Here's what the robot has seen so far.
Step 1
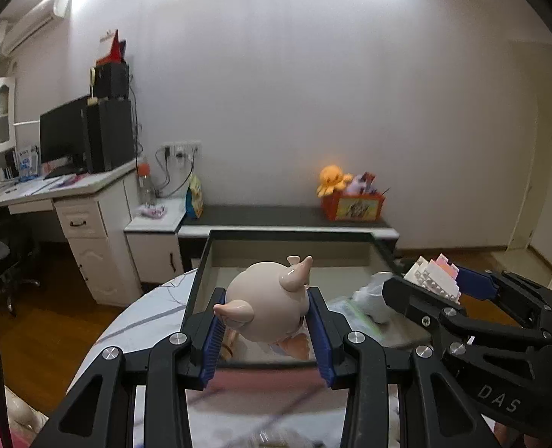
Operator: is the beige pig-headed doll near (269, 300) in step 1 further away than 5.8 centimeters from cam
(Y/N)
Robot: Y
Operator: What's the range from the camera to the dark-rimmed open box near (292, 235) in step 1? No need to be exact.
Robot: 37 centimeters
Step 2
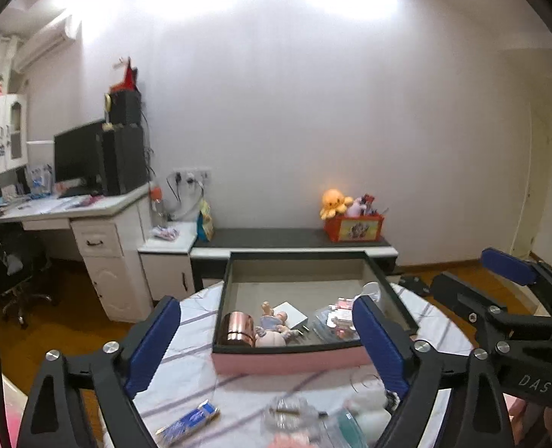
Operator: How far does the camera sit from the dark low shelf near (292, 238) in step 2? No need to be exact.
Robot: 134 centimeters
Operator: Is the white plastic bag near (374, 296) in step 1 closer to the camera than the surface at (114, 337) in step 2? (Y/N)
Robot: Y
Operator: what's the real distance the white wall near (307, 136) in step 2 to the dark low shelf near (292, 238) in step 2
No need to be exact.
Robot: 60 centimeters
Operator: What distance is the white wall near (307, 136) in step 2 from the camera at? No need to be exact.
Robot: 128 centimeters
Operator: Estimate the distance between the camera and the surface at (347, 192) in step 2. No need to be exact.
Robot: 142 centimeters
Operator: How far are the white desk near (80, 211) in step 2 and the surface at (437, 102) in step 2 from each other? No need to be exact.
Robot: 228 centimeters
